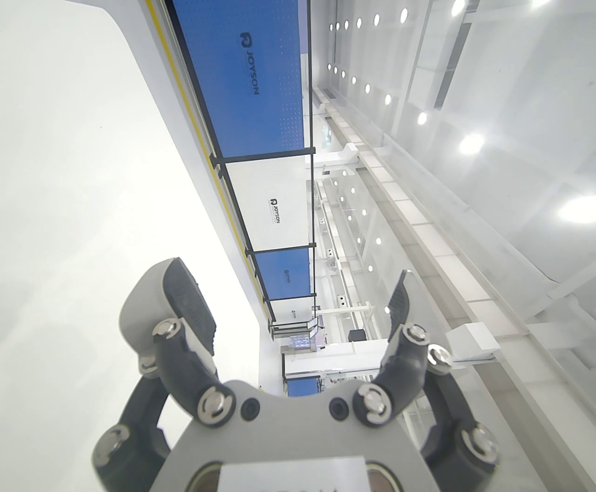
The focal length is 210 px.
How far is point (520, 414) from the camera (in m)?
2.697
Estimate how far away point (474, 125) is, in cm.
314.4
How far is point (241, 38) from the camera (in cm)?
133.0
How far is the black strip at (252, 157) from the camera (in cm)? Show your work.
True size ~ 89.8 cm
Edges: (216, 162), (315, 149)
Size in the image = sqrt((315 - 216)**2 + (162 - 149)**2) = 100 px
Depth = focal length * true size / size in the image = 210 * 89.8 / 100 = 188.6 cm
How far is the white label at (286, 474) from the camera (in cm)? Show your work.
True size ~ 3.3 cm
Edges: (220, 474), (366, 474)
Size in the image = 366 - 220 = 146 px
Depth = focal length * true size / size in the image = 210 * 3.3 / 146 = 4.7 cm
